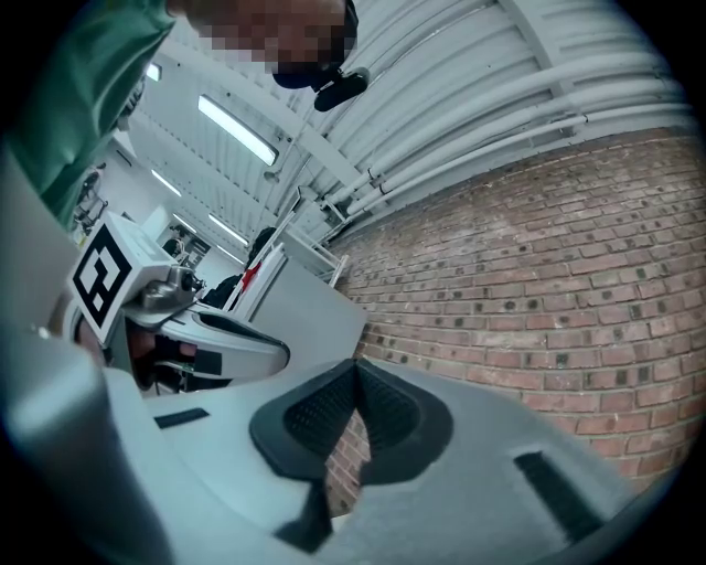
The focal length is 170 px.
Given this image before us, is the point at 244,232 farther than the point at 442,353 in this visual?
Yes

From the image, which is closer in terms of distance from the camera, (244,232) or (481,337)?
(481,337)

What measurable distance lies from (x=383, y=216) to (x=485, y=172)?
38.56 inches

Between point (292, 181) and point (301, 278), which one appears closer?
point (301, 278)

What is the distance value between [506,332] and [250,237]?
15.826 feet

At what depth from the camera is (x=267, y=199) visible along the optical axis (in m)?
2.49

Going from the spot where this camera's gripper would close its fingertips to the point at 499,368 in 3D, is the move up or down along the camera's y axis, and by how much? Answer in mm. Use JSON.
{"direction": "down", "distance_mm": 226}

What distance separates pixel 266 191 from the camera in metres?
2.36

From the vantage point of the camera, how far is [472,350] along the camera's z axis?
46.8 cm

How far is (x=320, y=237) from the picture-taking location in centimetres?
237.1

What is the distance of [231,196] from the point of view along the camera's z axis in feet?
8.77

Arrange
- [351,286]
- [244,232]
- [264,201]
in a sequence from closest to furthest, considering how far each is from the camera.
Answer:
[351,286], [264,201], [244,232]

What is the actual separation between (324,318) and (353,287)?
582 millimetres

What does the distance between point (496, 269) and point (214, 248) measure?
5.96 meters

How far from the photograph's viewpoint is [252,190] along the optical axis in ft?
8.00

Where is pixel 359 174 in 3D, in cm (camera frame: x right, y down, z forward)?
(3.7, -109.5, 163.2)

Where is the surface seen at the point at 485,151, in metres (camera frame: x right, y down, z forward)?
(0.787, -0.754, 0.707)

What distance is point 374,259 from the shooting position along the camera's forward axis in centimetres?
126.5

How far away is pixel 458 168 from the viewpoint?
3.171 ft

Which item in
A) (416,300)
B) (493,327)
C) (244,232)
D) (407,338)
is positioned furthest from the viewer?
(244,232)

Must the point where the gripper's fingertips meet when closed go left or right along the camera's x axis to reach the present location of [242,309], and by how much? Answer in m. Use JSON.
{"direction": "left", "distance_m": 0.373}

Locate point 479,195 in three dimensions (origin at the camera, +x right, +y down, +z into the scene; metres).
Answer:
(0.737, -0.480, 0.801)

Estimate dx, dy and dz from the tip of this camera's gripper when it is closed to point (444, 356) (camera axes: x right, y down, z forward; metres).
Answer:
(0.327, 0.240, 0.421)

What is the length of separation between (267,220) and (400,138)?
2.79 metres

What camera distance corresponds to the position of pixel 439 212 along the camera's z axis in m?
1.00

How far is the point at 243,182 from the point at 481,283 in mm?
3416

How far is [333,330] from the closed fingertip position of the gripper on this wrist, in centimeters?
63.8
